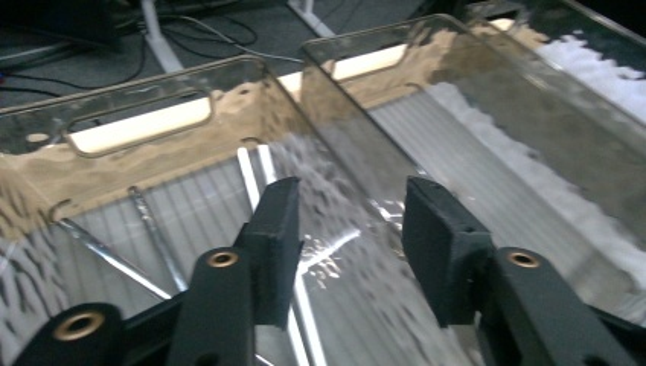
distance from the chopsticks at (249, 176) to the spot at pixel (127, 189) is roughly 3.2 inches
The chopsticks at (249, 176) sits 9.7 inches from the camera.
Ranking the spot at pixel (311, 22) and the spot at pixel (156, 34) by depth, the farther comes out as the spot at pixel (311, 22).
